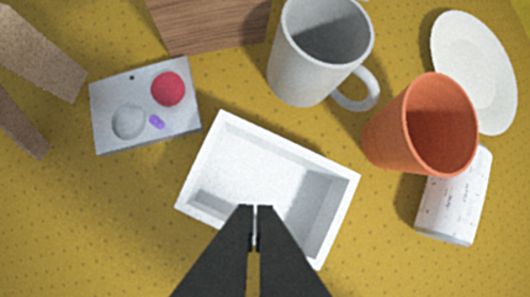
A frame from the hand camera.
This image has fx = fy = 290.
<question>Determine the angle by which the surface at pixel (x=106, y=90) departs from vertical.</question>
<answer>90°</answer>
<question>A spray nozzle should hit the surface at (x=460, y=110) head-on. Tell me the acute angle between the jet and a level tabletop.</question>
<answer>7°</answer>
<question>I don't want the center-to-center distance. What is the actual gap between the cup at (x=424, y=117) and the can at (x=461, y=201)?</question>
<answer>1.9 cm</answer>
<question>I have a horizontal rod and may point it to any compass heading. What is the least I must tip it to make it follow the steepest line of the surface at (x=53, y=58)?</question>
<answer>90°</answer>
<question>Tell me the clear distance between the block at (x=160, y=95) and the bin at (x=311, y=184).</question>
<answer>1.5 cm</answer>
